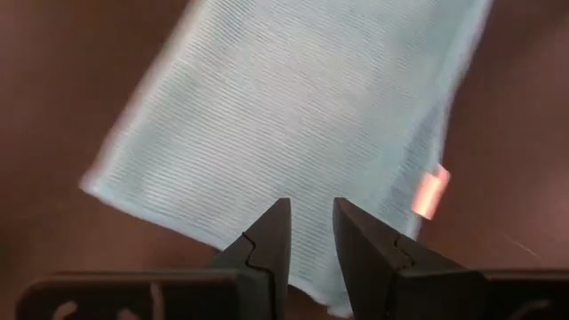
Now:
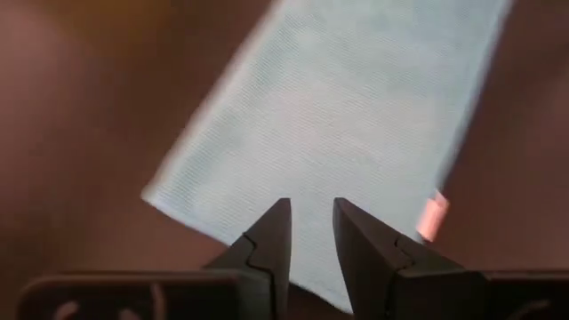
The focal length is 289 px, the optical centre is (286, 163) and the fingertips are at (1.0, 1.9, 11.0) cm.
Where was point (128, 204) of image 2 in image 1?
[64, 195]
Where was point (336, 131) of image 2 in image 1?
[319, 93]
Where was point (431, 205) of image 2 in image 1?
[429, 179]
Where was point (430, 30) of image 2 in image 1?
out of view
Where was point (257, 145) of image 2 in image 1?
[224, 113]
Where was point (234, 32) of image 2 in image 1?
out of view
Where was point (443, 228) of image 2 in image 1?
[443, 204]
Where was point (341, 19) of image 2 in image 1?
out of view
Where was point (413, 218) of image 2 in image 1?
[409, 195]
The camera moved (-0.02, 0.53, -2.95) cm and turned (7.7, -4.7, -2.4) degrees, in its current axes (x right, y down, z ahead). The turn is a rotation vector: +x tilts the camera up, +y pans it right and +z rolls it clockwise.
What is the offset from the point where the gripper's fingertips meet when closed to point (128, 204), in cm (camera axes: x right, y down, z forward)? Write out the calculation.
Same point in image 1: (64, 195)
Lens distortion: small
Without the rotation = (64, 195) rotated by (-7.7, 4.7, 2.4) degrees = (94, 224)
Shift in x = 94 − 128 = -34 px
Pixels from centre = 94 − 286 = -192 px
Depth = (focal length × move right − pixels from centre × move ahead) / shift = (289 × (-0.02) − (-192) × (-2.95)) / (-34) = (-5.78 − 566.4) / (-34) = -572.18 / (-34) = 16.8 cm
Right of the camera = (x − centre x) × depth / focal length = (128 − 286) × 16.8 / 289 = -9.2 cm
Down from the camera = (y − centre y) × depth / focal length = (204 − 163) × 16.8 / 289 = 2.4 cm
From the fingertips = (right, down, depth) − fingertips = (-9.2, 2.4, 16.8) − (1.0, 1.9, 11.0) = (-10.2, 0.5, 5.8) cm
Would closing now pinch that exact spot? no
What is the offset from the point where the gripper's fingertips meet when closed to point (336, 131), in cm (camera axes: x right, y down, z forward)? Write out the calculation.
Same point in image 1: (319, 93)
Lens distortion: small
Without the rotation = (319, 93) rotated by (-7.7, 4.7, 2.4) degrees = (344, 134)
Shift in x = 344 − 336 = 8 px, too small to triangulate
Depth ≈ 17.9 cm
Right of the camera = (x − centre x) × depth / focal length = (336 − 286) × 17.9 / 289 = 3.1 cm
Down from the camera = (y − centre y) × depth / focal length = (131 − 163) × 17.9 / 289 = -2.0 cm
From the fingertips = (right, down, depth) − fingertips = (3.1, -2.0, 17.9) − (1.0, 1.9, 11.0) = (2.1, -3.9, 6.9) cm
Would closing now pinch that exact spot? no
